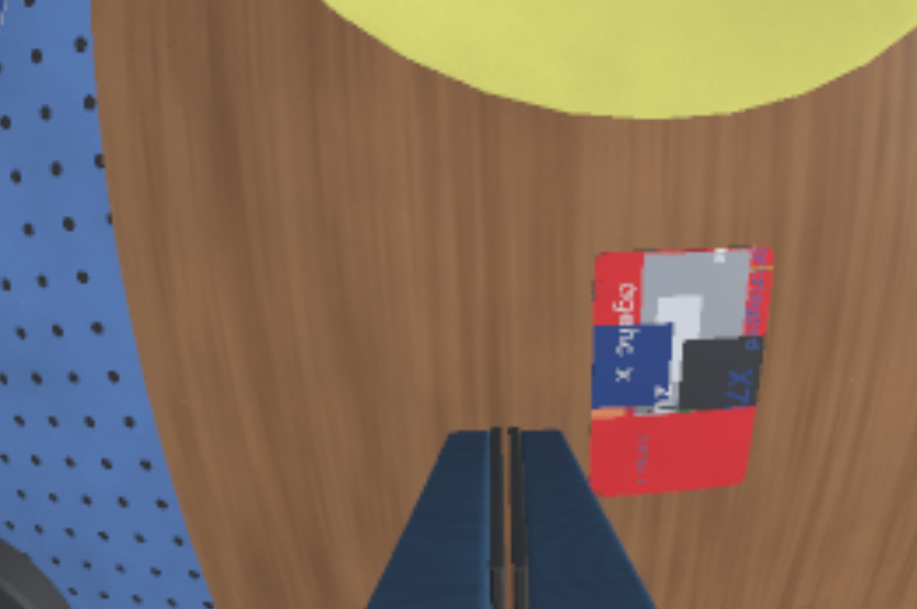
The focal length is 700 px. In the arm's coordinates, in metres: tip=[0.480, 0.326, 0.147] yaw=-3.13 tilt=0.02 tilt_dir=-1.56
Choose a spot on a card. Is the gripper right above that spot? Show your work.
Card: at (677, 369)
Going straight down, the gripper lands at: (501, 246)
Gap right in the image: about 0.052 m
Gap up in the image: about -0.041 m
Image right, in the arm's axes = (cos(yaw), sin(yaw)) = (cos(-3.13), sin(-3.13)) = (-1.000, -0.012)
Image up, in the arm's axes = (-sin(yaw), cos(yaw)) = (0.012, -1.000)
Move = gap right * image right + gap up * image up = 0.052 * (-1.000, -0.012) + (-0.041) * (0.012, -1.000) = (-0.052, 0.040) m
Goal = tip + move = (0.480, 0.326) + (-0.052, 0.040) = (0.428, 0.366) m
Distance to move = sqrt((-0.052)^2 + 0.040^2) = 0.066 m
Lined up (within 0.02 m)? 0.066 >= 0.02, so no
